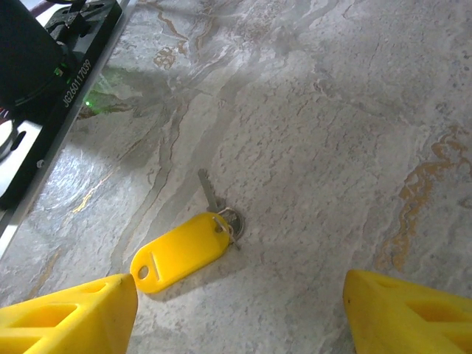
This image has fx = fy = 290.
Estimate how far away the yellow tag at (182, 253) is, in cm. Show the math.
Real size ≈ 2.2 cm
Opposite edges: (169, 231), (193, 273)
Apparent size = sqrt((193 - 169)^2 + (273 - 231)^2) = 48 px
Depth = focal length * real size / apparent size = 290 * 2.2 / 48 = 13.3 cm
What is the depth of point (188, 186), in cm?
14.5
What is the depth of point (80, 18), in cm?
23.0
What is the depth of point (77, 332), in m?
0.063
